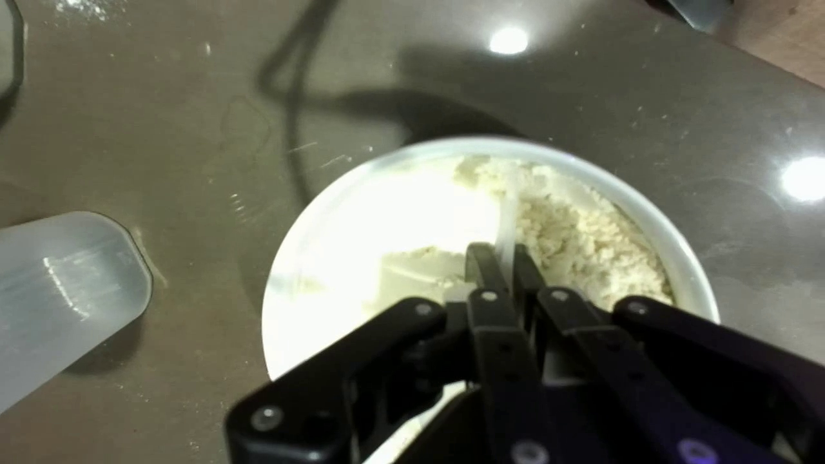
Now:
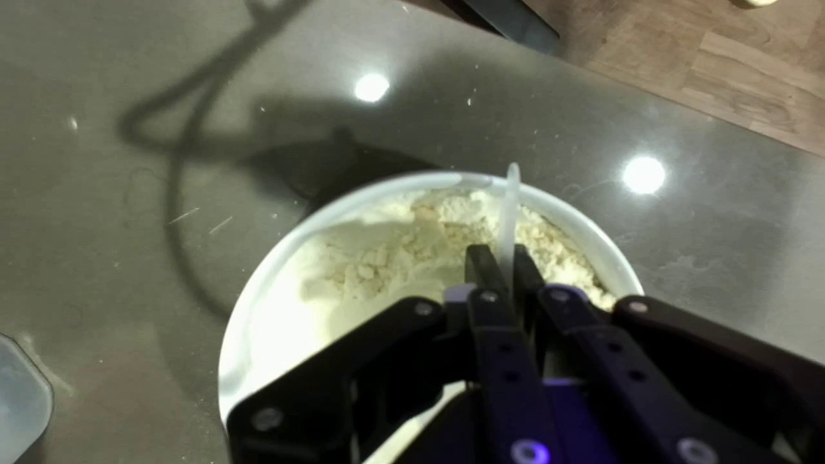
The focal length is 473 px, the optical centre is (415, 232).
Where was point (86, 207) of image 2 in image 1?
[191, 125]
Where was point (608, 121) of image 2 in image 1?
[734, 107]
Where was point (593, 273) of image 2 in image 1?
[664, 278]
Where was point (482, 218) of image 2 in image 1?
[546, 195]
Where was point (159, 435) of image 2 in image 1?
[229, 338]
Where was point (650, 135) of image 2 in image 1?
[788, 130]
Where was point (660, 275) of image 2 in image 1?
[764, 297]
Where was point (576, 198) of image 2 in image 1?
[672, 191]
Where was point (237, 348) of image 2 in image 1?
[283, 277]
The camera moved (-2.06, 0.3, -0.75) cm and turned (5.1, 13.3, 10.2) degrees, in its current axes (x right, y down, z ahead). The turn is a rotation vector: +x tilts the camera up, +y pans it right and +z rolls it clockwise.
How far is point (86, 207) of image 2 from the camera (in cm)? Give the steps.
In image 1: (191, 125)
Lens distortion: small
Corrected for the turn = (191, 125) rotated by (-5.1, -13.3, -10.2) degrees = (27, 213)
Parallax in x = 27 - 86 = -59 px
Pixels from centre = 27 - 415 = -388 px
Depth = (focal length * move right - pixels from centre * move ahead) / parallax = (473 * (-2.06) - (-388) * (-0.75)) / (-59) = (-974.38 - 291) / (-59) = -1265.38 / (-59) = 21.4 cm
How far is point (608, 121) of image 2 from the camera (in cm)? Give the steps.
In image 1: (734, 107)
Lens distortion: small
Corrected for the turn = (734, 107) rotated by (-5.1, -13.3, -10.2) degrees = (570, 124)
Parallax in x = 570 - 608 = -38 px
Pixels from centre = 570 - 415 = 155 px
Depth = (focal length * move right - pixels from centre * move ahead) / parallax = (473 * (-2.06) - 155 * (-0.75)) / (-38) = (-974.38 - (-116.25)) / (-38) = -858.13 / (-38) = 22.6 cm
